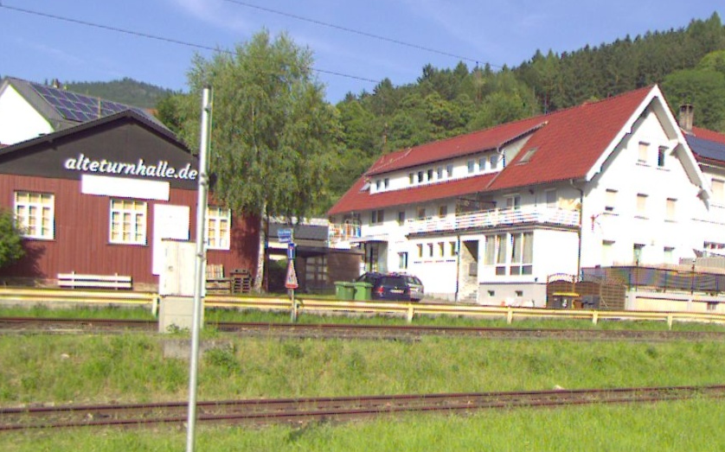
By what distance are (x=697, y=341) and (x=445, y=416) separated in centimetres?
1341

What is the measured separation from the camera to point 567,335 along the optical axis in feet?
65.9

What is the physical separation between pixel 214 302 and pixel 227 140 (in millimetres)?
12768

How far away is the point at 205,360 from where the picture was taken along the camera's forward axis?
14.1m

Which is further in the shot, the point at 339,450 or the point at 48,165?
the point at 48,165

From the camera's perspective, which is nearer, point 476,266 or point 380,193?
point 476,266

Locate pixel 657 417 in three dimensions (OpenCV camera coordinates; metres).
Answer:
(4.10, 2.54, 11.42)

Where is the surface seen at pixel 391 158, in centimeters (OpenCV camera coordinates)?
(210, -448, 6098)

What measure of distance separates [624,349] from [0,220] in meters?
26.6

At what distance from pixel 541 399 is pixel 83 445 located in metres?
6.51

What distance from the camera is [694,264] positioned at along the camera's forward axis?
43441 mm

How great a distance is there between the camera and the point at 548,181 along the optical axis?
4578 cm

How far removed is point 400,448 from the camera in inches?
344

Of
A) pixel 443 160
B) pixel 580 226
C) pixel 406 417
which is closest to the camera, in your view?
pixel 406 417

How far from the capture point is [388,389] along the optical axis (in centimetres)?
1383

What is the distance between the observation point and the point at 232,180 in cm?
3530

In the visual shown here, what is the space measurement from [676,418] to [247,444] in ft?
20.3

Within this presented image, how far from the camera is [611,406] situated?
1216 centimetres

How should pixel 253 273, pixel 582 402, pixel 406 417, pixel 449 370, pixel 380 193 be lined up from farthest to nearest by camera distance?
pixel 380 193 → pixel 253 273 → pixel 449 370 → pixel 582 402 → pixel 406 417

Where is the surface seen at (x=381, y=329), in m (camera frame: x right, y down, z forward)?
(0.39, 2.09, 17.64)

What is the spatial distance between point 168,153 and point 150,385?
27620mm

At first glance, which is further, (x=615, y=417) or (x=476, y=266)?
(x=476, y=266)

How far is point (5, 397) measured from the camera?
1169 cm
